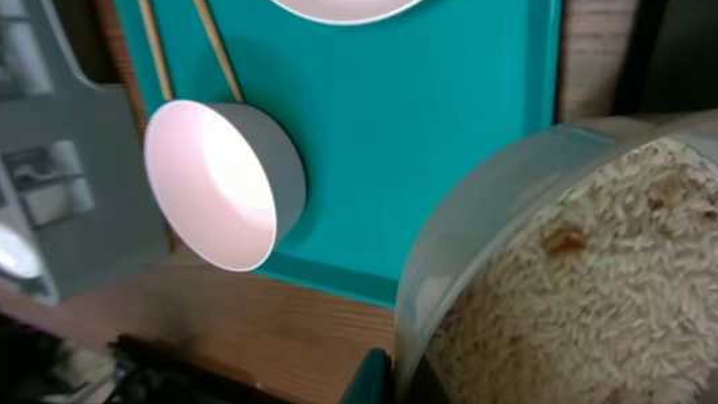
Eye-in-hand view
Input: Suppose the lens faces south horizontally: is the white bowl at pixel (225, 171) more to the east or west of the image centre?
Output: east
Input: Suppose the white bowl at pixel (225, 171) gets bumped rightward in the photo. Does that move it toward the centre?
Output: yes
